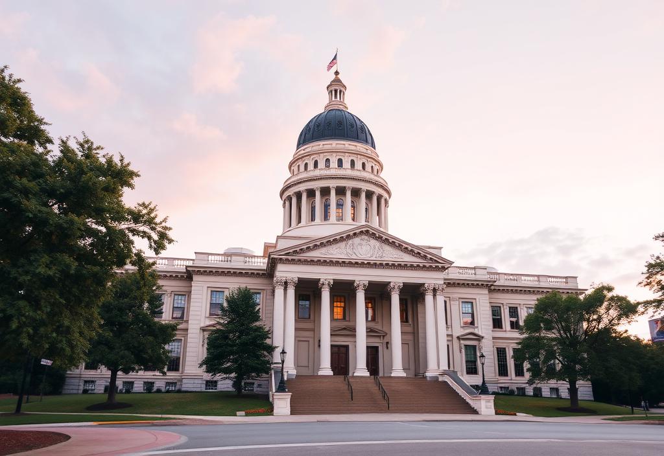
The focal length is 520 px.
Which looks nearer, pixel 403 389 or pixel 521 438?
pixel 521 438

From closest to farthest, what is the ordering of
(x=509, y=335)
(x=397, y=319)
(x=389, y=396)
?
(x=389, y=396)
(x=397, y=319)
(x=509, y=335)

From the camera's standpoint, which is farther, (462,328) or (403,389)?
(462,328)

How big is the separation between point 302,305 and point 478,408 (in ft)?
66.2

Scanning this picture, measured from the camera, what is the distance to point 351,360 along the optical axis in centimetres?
4878

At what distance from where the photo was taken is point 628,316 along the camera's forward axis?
4156 centimetres

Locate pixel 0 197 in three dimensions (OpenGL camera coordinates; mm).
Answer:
(-9035, 839, -14172)

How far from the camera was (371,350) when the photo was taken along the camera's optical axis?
50094 millimetres

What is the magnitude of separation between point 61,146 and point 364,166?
5208 cm

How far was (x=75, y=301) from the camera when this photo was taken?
1681 cm

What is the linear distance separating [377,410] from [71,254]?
23.7 m

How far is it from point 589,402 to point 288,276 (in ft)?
99.7

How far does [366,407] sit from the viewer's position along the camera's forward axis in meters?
34.4

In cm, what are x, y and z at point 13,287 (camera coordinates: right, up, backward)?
(-909, -169, -1484)

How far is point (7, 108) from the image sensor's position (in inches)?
620

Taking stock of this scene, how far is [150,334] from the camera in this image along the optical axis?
37.1 meters

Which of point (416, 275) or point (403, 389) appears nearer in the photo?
point (403, 389)

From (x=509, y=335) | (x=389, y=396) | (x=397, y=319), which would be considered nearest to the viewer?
(x=389, y=396)

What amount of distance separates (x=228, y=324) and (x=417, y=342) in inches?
796

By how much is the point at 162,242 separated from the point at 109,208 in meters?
2.30

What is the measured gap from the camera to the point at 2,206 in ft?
48.5

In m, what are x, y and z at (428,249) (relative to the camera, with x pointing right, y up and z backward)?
(9.40, -2.04, -50.47)

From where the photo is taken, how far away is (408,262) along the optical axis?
46.9 metres
